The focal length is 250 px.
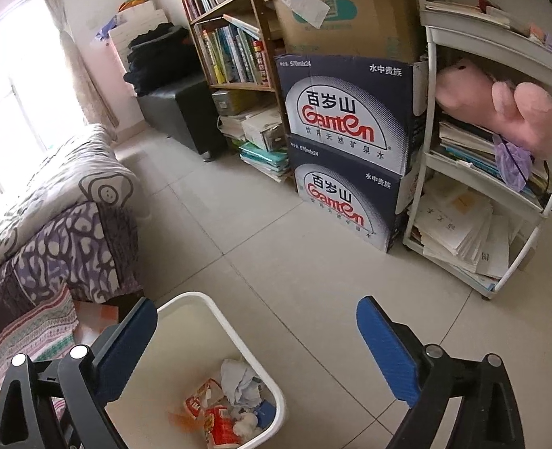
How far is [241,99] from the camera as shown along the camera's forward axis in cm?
91.1

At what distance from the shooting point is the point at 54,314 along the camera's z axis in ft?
1.094

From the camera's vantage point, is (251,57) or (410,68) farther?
(251,57)

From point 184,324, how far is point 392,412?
17.01 inches

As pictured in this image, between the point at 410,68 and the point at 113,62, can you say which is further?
the point at 113,62

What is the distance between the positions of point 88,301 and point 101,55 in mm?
2268

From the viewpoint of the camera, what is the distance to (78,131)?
1156 millimetres

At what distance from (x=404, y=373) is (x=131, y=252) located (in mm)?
588

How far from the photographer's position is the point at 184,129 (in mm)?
1056

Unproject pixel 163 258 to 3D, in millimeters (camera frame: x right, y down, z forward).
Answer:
(-370, 112, 758)

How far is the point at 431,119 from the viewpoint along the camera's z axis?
1.188 ft

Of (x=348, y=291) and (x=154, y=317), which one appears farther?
(x=348, y=291)

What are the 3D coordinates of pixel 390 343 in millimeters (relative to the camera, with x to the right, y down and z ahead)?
(43, 43, 77)

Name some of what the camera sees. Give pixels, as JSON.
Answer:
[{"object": "pink plush", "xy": [504, 107]}]

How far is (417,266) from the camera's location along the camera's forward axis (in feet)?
1.865

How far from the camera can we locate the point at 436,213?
20.73 inches

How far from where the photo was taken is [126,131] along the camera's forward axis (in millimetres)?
1954

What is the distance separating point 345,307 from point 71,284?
617 millimetres
